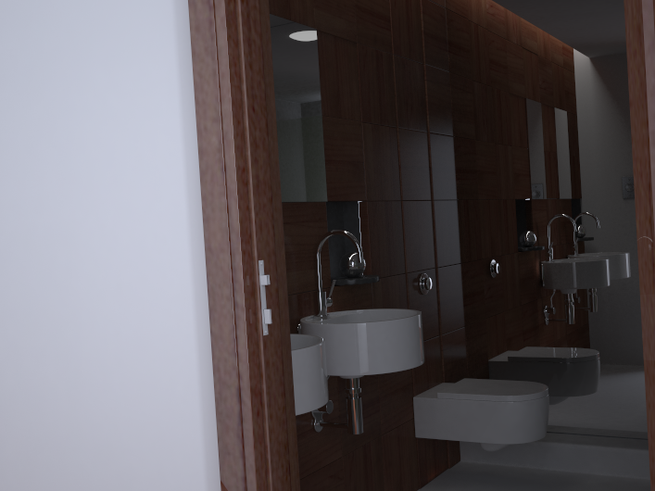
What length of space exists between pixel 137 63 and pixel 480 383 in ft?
8.18

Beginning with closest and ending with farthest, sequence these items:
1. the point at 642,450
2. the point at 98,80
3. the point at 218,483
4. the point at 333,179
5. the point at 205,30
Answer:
the point at 205,30, the point at 218,483, the point at 98,80, the point at 333,179, the point at 642,450

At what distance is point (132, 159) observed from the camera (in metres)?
1.66

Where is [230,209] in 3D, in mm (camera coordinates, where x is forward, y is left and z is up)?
(1473, 174, 64)

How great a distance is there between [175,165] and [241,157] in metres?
0.18

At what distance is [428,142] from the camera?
3.84 meters

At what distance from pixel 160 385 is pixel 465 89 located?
2808 millimetres

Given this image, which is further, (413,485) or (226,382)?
(413,485)

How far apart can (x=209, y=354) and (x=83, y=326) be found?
344mm

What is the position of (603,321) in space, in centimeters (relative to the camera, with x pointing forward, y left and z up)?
(376, -127, -35)

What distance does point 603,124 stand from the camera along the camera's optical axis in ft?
12.2

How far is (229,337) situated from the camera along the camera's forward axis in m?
1.49

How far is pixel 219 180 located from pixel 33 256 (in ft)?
1.93

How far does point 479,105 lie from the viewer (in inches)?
158

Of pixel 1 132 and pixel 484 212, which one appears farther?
pixel 484 212

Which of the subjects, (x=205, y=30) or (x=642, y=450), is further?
(x=642, y=450)

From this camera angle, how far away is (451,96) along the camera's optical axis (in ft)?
13.4

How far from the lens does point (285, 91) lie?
2834 mm

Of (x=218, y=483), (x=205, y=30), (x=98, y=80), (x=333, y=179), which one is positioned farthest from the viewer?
(x=333, y=179)

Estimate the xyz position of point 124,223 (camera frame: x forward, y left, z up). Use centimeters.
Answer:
(168, 41, 4)

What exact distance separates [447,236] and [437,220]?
0.13 metres

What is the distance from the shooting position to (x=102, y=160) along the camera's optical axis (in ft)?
5.58

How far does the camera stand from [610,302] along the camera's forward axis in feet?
12.3
